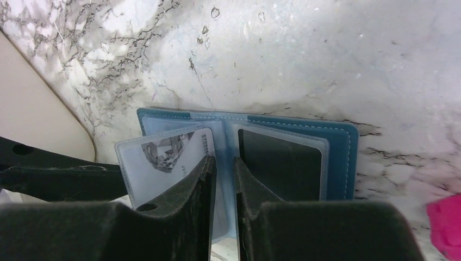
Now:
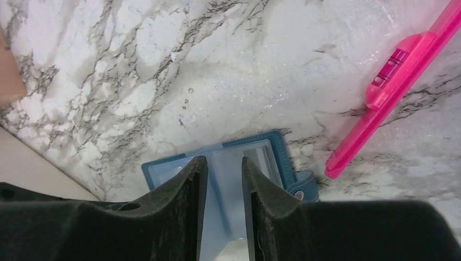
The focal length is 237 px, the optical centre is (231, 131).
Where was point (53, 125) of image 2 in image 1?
[36, 26]
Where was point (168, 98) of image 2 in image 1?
[178, 18]
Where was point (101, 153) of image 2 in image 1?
[89, 78]
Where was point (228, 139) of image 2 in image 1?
[260, 112]
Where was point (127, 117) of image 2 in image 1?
[119, 36]
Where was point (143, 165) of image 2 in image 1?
[138, 112]
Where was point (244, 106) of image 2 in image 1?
[305, 65]
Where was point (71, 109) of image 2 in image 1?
[52, 6]
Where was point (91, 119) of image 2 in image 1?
[76, 28]
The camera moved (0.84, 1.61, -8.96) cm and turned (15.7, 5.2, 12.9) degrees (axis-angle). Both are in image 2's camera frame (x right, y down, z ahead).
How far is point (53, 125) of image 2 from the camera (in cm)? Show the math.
Same point in image 1: (36, 26)
Lens distortion: small
Corrected for the turn = (36, 26) rotated by (-15.7, -5.2, -12.9) degrees = (-2, 139)
Parallax in x = -2 - 53 = -55 px
Pixels from centre = -2 - 231 = -233 px
Depth = (focal length * move right - pixels from centre * move ahead) / parallax = (237 * 0.84 - (-233) * (-8.96)) / (-55) = (199.08 - 2087.68) / (-55) = -1888.6 / (-55) = 34.3 cm
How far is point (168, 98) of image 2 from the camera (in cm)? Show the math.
Same point in image 1: (178, 18)
Lens distortion: small
Corrected for the turn = (178, 18) rotated by (-15.7, -5.2, -12.9) degrees = (144, 103)
Parallax in x = 144 - 168 = -24 px
Pixels from centre = 144 - 231 = -87 px
Depth = (focal length * move right - pixels from centre * move ahead) / parallax = (237 * 0.84 - (-87) * (-8.96)) / (-24) = (199.08 - 779.52) / (-24) = -580.44 / (-24) = 24.2 cm
